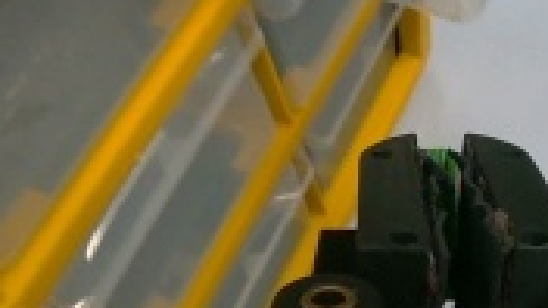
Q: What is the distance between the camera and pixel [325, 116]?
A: 32.5 cm from the camera.
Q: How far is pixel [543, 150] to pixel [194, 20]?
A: roughly 26.8 cm
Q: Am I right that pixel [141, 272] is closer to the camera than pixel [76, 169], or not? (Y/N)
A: N.
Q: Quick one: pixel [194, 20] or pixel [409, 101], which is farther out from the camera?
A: Pixel [409, 101] is further.
